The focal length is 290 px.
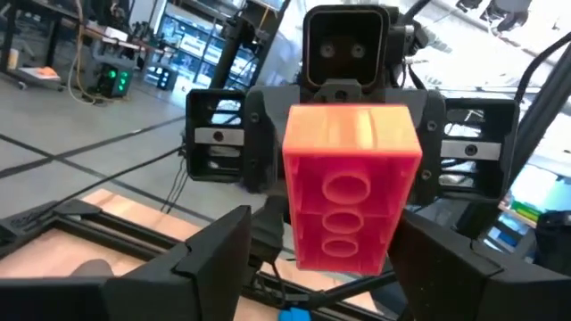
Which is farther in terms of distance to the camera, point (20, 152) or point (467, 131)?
point (20, 152)

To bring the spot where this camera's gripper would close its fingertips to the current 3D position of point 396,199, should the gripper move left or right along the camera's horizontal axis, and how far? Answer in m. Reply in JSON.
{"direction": "right", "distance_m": 0.019}

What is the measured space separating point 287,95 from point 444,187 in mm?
105

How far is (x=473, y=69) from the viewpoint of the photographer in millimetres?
3674

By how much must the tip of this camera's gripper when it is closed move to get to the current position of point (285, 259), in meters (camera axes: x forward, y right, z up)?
(0.632, -0.017, -0.226)

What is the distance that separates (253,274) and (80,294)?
59.0 cm

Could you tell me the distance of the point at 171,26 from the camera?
479.1cm

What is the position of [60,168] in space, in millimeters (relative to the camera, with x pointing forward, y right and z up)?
(2125, -1692, -34)

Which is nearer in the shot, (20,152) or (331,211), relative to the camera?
(331,211)

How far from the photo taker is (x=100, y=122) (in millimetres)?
3183

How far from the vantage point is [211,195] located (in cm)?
277.5

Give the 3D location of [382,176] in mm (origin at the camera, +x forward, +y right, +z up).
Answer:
(74, 24, -3)

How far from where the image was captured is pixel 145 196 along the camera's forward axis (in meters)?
2.265

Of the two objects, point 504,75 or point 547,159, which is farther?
point 547,159

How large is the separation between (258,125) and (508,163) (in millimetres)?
137

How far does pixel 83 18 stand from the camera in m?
3.530

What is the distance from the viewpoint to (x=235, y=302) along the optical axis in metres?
0.087

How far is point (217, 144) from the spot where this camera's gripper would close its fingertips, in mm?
99

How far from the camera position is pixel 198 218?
233.7 cm

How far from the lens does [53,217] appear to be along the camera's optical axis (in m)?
0.519

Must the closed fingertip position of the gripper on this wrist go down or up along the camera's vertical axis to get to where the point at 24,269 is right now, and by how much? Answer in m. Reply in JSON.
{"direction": "down", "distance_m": 0.139}

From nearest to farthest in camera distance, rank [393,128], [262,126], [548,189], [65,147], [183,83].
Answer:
[393,128]
[262,126]
[65,147]
[548,189]
[183,83]

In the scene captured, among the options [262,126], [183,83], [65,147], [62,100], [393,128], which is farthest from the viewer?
[183,83]

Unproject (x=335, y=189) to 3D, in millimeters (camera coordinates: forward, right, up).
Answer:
(78, 13, -7)

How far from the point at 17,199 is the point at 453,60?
450.4 cm

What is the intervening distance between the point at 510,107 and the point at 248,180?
0.147 meters

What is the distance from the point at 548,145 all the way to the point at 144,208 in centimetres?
528.8
